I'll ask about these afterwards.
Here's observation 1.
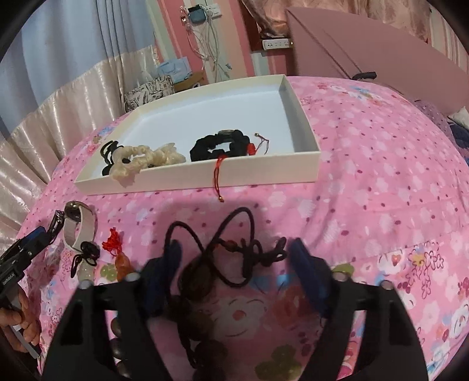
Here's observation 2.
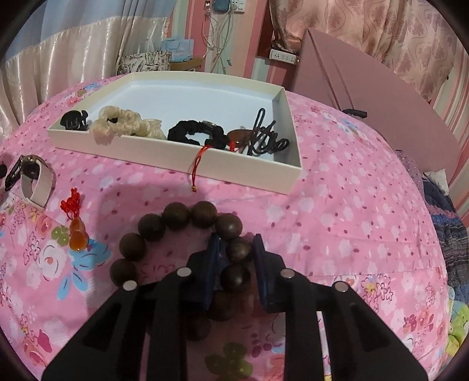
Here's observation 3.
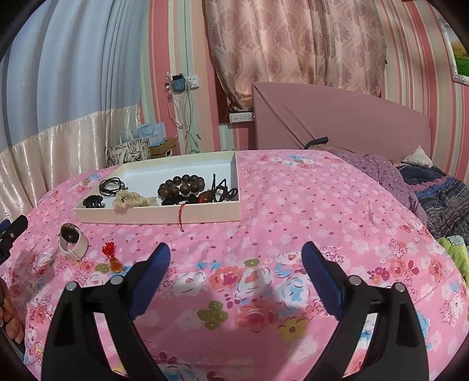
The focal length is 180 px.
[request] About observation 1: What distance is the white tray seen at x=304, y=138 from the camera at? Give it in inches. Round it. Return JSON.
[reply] {"value_in": 6}
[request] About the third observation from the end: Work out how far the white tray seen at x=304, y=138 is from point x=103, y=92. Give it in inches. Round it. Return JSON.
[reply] {"value_in": 29}
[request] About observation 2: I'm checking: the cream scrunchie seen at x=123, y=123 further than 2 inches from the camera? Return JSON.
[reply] {"value": true}
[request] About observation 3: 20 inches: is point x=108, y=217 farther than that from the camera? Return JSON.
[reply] {"value": false}
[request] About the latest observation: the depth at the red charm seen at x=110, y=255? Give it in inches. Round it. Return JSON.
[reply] {"value_in": 8}
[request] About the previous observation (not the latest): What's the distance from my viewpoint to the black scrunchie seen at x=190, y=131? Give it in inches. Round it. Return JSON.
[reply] {"value_in": 7}
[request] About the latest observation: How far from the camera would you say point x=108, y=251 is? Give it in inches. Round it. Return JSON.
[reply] {"value_in": 8}
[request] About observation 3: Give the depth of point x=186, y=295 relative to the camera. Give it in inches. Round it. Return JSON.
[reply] {"value_in": 6}
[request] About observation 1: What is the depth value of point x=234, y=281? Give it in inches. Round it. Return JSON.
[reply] {"value_in": 4}
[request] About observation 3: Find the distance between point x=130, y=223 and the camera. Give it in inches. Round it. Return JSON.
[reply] {"value_in": 10}
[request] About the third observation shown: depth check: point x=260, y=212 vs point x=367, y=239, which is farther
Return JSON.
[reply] {"value": "point x=260, y=212"}
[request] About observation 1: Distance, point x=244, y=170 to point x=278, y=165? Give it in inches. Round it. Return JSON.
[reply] {"value_in": 1}
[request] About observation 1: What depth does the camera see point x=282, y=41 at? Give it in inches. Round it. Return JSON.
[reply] {"value_in": 27}
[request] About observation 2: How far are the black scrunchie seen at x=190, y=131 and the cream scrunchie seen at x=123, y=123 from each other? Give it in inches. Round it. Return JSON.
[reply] {"value_in": 3}
